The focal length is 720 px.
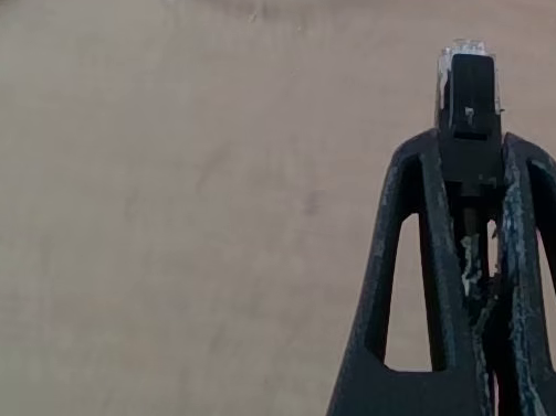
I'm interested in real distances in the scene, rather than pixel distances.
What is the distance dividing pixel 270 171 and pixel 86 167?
0.04m

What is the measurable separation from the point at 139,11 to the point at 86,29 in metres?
0.01

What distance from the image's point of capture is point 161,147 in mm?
165

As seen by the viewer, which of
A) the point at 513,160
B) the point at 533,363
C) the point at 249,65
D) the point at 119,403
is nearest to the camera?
the point at 533,363

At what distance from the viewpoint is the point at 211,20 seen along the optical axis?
18.3 cm

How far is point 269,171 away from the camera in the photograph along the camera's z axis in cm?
16.0

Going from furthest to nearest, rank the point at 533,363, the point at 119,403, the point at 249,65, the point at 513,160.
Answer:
the point at 249,65
the point at 119,403
the point at 513,160
the point at 533,363

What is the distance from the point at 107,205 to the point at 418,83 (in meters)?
0.07

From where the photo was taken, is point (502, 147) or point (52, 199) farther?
point (52, 199)

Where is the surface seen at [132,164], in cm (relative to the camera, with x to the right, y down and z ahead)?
(-3.0, -0.9, 16.3)

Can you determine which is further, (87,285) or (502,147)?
(87,285)

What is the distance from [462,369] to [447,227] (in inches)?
0.93

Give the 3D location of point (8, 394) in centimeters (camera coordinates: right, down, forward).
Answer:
(-4.8, 3.4, 14.4)

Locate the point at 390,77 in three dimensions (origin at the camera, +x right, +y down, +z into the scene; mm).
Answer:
(27, -31, 170)

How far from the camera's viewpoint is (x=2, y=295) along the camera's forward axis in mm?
153

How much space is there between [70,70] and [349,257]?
79 millimetres

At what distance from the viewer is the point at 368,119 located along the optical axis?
165mm

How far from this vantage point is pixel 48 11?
0.18 metres

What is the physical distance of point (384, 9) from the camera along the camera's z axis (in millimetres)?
180

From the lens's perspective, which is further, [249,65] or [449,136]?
[249,65]

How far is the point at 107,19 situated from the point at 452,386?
0.14 metres

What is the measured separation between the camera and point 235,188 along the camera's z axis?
0.16 meters

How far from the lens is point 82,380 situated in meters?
0.14
